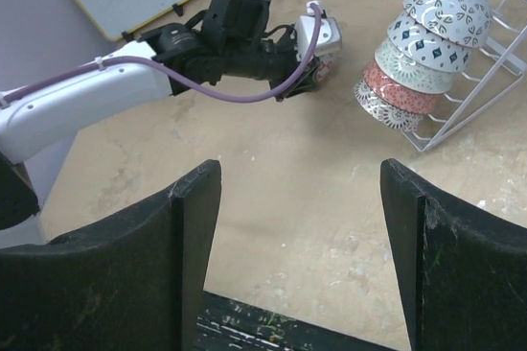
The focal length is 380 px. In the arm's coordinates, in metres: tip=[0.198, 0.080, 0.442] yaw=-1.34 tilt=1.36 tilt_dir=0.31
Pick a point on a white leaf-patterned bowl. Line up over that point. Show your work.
White leaf-patterned bowl: at (450, 5)
Where the gripper would land: (412, 266)
Error right in the image ≈ 0.095 m
Error up in the image ≈ 0.256 m
Image right, in the arm's axes = (cos(yaw), sin(yaw)) = (cos(-1.34), sin(-1.34)) = (0.229, -0.973)
Image up, in the arm's axes = (-sin(yaw), cos(yaw)) = (0.973, 0.229)
Move = error right × image right + error up × image up = 0.095 × (0.229, -0.973) + 0.256 × (0.973, 0.229) = (0.271, -0.034) m
Target = tip + move = (0.198, 0.080) + (0.271, -0.034) = (0.469, 0.046) m
Distance to move = √(0.271² + (-0.034)²) = 0.273 m
Lined up before the move (within 0.02 m)? 0.273 ≥ 0.02, so no
